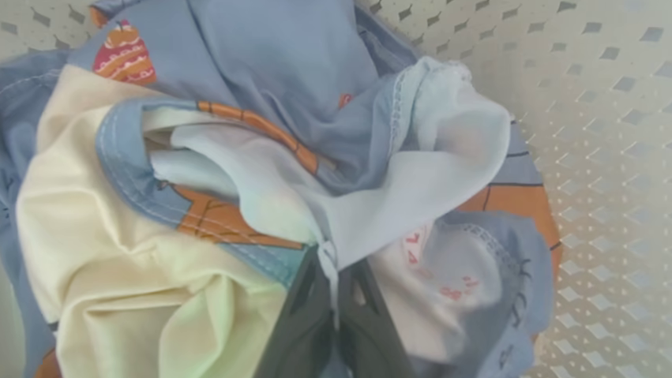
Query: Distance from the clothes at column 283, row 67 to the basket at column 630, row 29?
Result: It's about 11.0 centimeters.
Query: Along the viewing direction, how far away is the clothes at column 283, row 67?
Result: About 11.9 centimeters from the camera.
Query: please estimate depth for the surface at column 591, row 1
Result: I'd estimate 12.1 centimeters.
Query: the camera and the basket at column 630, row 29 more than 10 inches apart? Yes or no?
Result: No.
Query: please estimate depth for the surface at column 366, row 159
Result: Looks like 12.5 centimeters.
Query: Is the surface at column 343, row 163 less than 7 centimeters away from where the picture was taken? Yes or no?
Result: No.
